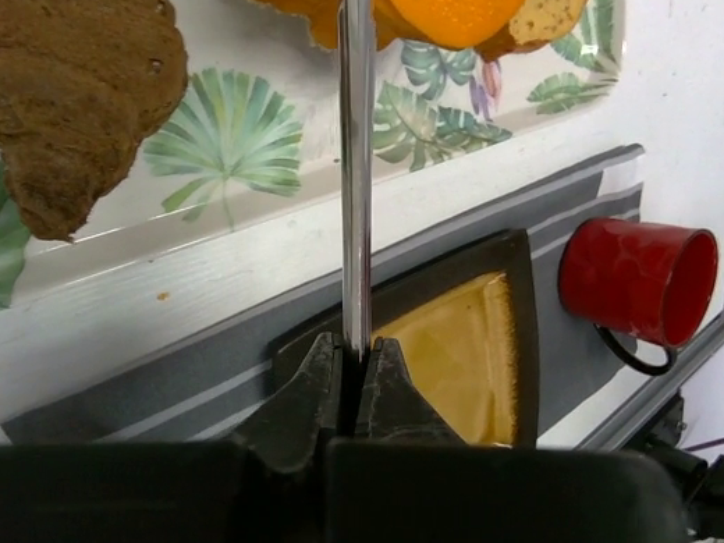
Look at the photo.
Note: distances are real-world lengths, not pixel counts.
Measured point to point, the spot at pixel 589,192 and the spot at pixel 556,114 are 8 cm apart.
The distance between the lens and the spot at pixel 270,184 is 26 cm.
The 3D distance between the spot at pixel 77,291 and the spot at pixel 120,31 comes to 10 cm.
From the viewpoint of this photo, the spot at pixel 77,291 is 22 cm away.
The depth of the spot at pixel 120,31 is 16 cm.
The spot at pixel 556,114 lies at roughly 36 cm from the camera.
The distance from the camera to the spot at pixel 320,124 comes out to 26 cm.
